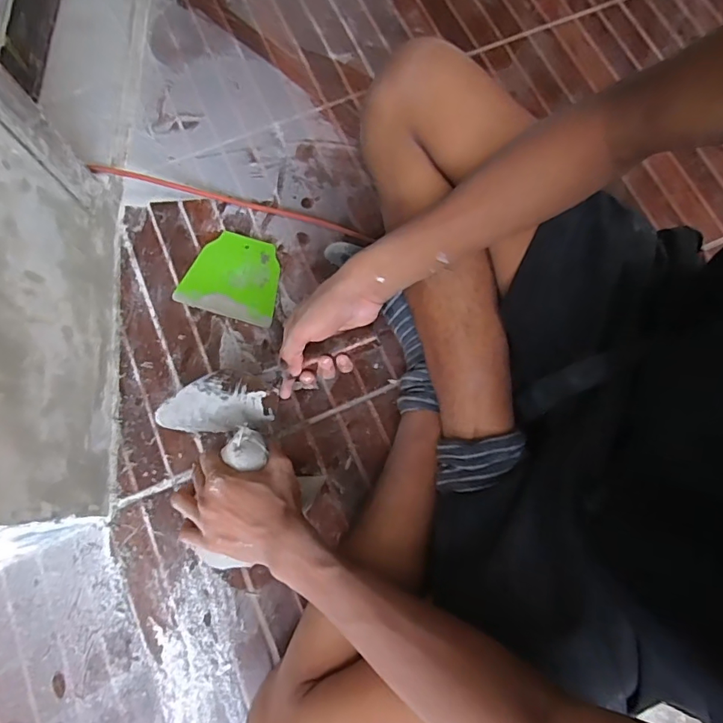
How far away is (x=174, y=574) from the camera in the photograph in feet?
1.719

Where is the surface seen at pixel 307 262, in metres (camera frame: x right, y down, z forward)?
(-0.069, -0.127, 0.614)

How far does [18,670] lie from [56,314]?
0.382 meters

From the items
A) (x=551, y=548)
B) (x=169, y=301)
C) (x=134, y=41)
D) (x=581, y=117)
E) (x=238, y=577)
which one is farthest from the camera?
(x=134, y=41)

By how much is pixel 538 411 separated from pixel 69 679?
1.852 feet

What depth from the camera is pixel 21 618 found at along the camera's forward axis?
0.518 metres

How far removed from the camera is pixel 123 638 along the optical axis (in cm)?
51.0

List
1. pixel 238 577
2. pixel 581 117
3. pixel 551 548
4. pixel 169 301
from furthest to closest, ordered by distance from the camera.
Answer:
1. pixel 169 301
2. pixel 238 577
3. pixel 551 548
4. pixel 581 117

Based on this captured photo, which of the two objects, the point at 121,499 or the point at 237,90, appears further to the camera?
the point at 237,90

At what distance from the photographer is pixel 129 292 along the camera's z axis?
60.4 cm

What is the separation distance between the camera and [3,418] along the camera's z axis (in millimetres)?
387

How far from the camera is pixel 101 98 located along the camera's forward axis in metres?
0.626

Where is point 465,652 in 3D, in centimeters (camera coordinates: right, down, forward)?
(7.4, 20.7, 33.9)

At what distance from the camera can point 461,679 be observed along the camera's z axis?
0.325m

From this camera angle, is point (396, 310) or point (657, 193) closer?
point (396, 310)

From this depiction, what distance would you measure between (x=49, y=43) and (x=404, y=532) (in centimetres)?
76.5

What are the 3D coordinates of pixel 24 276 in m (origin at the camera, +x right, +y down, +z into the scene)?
(-0.305, -0.077, 0.432)

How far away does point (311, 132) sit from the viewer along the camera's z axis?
0.661 m

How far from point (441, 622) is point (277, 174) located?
0.558 m

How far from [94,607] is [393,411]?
39.0 centimetres

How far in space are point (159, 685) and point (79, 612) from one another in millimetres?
117

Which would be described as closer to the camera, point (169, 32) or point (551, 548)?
point (551, 548)

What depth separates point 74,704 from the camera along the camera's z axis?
49.7cm
